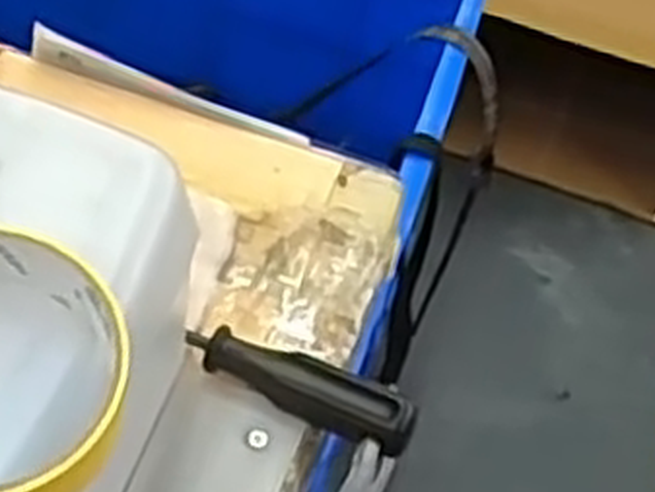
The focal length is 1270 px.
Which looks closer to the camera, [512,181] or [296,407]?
[296,407]

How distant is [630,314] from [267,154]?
3.417ft

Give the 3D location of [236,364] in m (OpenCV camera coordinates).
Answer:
(-0.037, 0.048, 0.516)

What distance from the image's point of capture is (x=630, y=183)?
1.659 m

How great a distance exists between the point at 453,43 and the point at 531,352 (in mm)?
505

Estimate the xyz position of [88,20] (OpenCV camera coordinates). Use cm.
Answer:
(-28.3, -26.7, 147.8)

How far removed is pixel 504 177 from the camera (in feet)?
5.357

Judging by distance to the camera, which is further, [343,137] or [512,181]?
[512,181]

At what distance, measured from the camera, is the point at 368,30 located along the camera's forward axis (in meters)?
1.322

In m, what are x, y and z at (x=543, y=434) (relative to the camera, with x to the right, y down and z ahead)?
(0.246, 0.216, 1.484)

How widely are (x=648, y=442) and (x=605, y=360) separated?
10.7cm

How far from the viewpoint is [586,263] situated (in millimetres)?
1591

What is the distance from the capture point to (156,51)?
146.6 cm

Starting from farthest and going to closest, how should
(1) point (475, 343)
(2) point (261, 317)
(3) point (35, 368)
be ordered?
(1) point (475, 343) > (2) point (261, 317) > (3) point (35, 368)

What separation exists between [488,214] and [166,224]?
123.5 centimetres

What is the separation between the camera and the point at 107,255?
38.6 cm

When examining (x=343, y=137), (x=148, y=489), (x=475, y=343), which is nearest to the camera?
(x=148, y=489)

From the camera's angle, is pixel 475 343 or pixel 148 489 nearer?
pixel 148 489

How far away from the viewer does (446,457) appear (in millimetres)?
1450

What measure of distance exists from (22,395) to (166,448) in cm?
15.3

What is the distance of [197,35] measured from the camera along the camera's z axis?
4.730 ft

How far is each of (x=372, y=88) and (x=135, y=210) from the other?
0.936 metres

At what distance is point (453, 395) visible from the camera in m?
1.496
